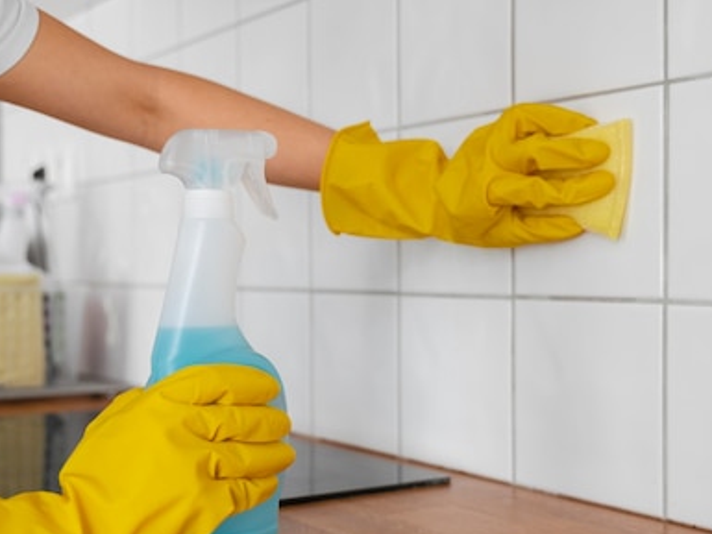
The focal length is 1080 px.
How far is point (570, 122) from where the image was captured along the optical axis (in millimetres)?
915

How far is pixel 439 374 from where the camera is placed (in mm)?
1102

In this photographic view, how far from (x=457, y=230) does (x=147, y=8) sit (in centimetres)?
95

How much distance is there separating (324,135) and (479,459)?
1.13ft

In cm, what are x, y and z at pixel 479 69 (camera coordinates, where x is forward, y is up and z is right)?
(104, 19, 12)

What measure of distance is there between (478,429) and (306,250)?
36 centimetres

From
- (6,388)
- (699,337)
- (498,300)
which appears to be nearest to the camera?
(699,337)

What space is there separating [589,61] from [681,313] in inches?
9.1

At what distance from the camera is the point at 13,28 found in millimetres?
895

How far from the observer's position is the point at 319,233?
1.28 metres

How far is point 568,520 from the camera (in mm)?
876

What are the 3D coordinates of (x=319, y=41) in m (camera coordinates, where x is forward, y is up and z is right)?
(1.29, 0.27, -0.04)

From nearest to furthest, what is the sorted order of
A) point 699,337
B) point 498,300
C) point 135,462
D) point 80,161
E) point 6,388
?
point 135,462, point 699,337, point 498,300, point 6,388, point 80,161

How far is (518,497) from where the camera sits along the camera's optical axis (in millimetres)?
960

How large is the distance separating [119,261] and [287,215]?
0.58m

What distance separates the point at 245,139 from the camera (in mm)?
780

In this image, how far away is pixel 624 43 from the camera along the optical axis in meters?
0.90

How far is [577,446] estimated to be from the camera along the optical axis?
95cm

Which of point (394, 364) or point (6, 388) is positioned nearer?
point (394, 364)

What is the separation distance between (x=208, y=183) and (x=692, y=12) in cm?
40

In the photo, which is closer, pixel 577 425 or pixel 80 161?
pixel 577 425

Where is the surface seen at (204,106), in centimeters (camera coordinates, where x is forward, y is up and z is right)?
(100, 15, -14)
